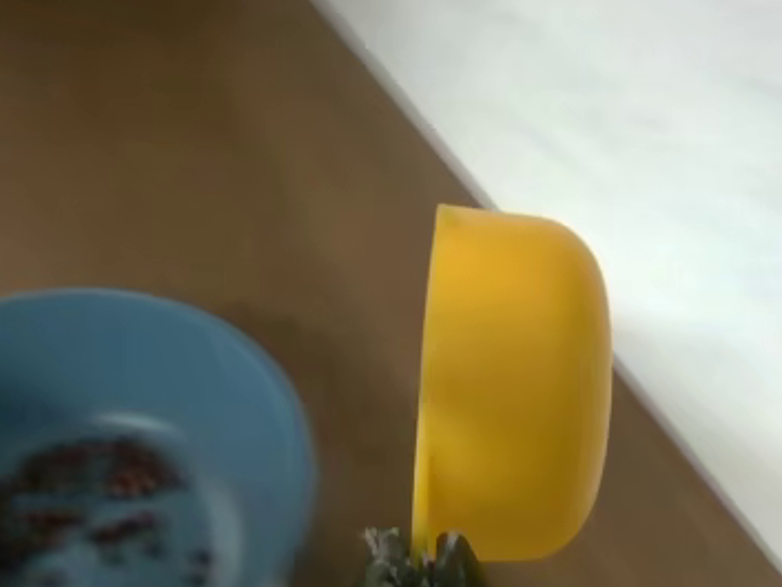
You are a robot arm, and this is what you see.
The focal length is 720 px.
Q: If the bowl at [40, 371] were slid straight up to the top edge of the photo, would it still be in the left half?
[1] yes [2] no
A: 1
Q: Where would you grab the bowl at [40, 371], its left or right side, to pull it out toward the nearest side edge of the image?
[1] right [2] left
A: 2
